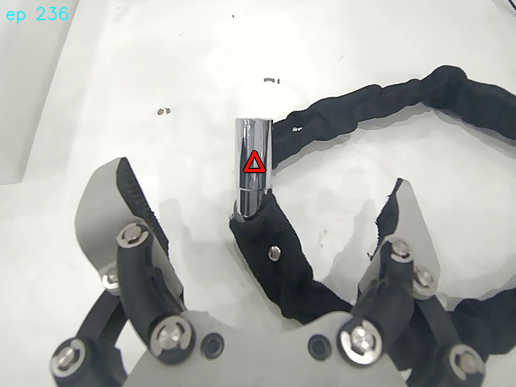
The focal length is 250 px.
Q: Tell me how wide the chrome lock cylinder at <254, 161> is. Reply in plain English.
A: I'd put it at 1.8 cm.
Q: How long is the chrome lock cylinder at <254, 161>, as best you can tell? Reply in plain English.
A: I make the chrome lock cylinder at <254, 161> about 4.7 cm.
